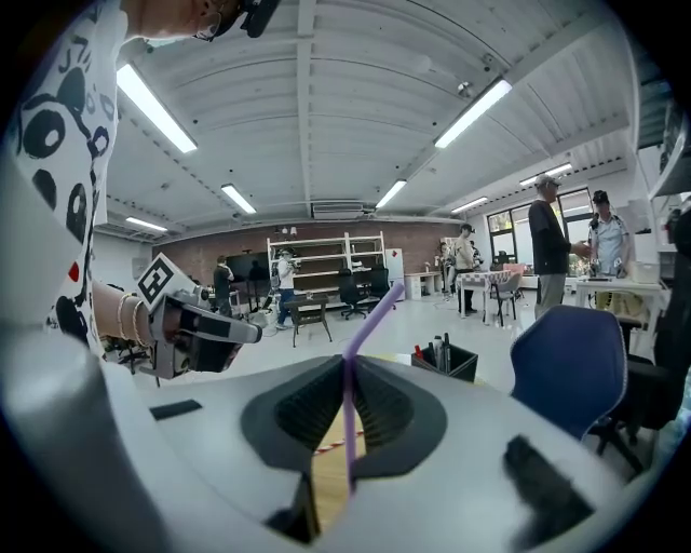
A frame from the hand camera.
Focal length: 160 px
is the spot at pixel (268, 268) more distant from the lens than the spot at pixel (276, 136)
Yes.
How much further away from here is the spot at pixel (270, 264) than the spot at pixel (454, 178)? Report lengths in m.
Approximately 1.01 meters.
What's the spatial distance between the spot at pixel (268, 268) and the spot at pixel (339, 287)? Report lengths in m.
Approximately 2.11 meters.
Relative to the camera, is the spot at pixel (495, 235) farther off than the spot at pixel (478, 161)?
Yes.
